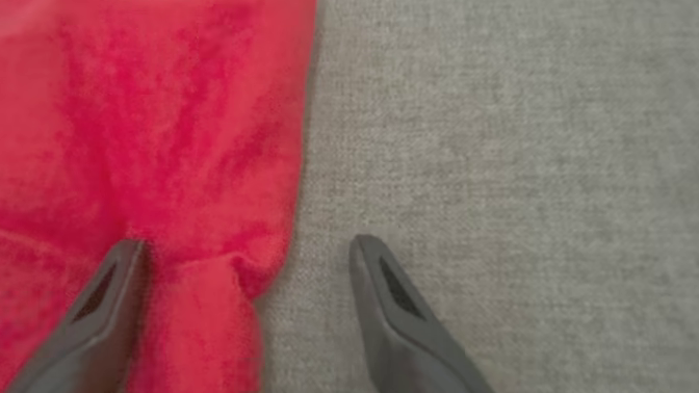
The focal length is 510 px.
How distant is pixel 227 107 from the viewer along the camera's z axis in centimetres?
11.2

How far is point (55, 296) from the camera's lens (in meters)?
0.092

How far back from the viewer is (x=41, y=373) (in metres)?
0.066

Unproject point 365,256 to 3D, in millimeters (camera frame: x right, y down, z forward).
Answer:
(3, 11, 94)

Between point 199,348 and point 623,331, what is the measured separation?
7.2 cm

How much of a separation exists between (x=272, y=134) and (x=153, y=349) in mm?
52

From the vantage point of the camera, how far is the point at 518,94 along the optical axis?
119 mm

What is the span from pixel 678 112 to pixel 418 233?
56 mm

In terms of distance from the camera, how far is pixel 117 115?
0.360ft

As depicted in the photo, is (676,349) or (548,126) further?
(548,126)

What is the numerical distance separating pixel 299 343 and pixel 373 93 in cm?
6.2

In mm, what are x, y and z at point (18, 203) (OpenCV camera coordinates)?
(-68, 1, 96)

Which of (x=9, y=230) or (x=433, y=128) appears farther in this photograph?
(x=433, y=128)

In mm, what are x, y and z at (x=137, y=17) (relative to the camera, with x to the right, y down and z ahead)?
(-48, -41, 114)

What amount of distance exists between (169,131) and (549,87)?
8.3 centimetres

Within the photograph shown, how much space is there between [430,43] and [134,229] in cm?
8.3

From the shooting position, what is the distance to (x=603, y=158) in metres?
0.107

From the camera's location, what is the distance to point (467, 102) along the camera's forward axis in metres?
0.119

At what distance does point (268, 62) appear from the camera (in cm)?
11.5

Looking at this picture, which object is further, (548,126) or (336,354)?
(548,126)

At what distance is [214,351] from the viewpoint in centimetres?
8.8
